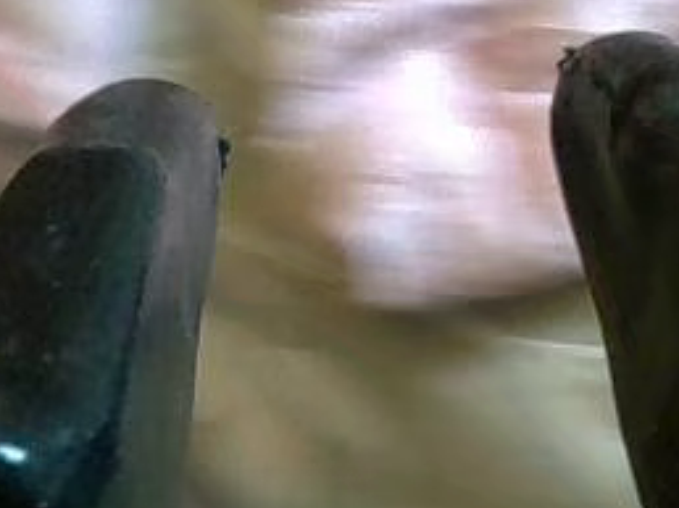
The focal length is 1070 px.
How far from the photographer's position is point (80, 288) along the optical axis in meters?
0.061

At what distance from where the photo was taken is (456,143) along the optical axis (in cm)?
22.9

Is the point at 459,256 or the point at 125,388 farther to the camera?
the point at 459,256

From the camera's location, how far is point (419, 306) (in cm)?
22.2

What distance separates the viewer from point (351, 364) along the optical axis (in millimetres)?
243

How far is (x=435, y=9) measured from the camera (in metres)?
0.244

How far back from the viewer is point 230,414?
0.258 m

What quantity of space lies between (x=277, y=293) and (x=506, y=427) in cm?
6.1

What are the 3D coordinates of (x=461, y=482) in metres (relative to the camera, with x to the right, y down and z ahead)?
(0.027, 0.051, 0.235)

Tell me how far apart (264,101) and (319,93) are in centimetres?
1.9

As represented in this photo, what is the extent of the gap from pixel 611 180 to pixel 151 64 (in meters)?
0.198

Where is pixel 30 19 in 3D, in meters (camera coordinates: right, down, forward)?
(-0.075, -0.057, 0.257)

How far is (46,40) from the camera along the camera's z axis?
257 millimetres

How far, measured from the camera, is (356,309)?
24.1 centimetres

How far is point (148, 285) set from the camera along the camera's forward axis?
6.4 cm

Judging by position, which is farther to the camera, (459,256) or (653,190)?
(459,256)

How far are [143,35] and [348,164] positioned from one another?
7.2 centimetres

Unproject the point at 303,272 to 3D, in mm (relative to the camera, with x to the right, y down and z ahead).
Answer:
(-8, 4, 245)

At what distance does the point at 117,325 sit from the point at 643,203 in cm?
3.9
